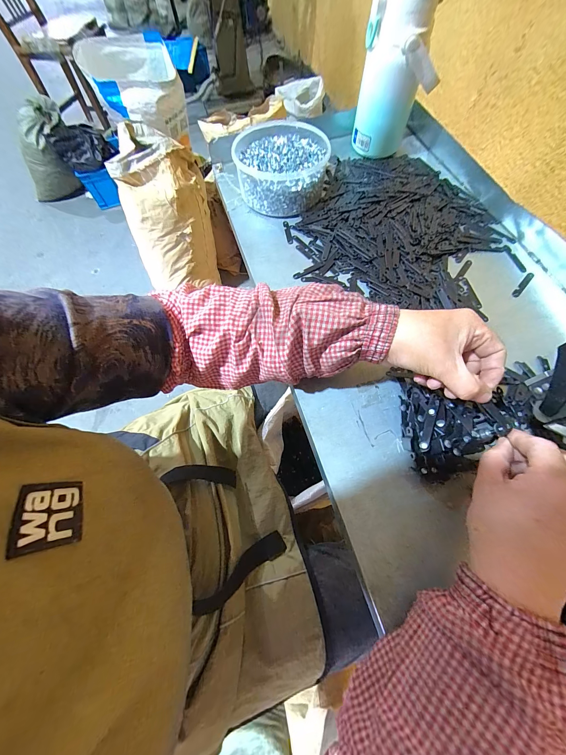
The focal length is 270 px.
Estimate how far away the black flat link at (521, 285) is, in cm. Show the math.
Opposite edges: (532, 273), (513, 297)
Real span ~ 4.3 cm
Span in the image = sqrt((532 - 513)**2 + (297 - 273)**2) = 31 px
Distance = focal length * real span / span in the image = 270 * 4.3 / 31 = 37.5 cm
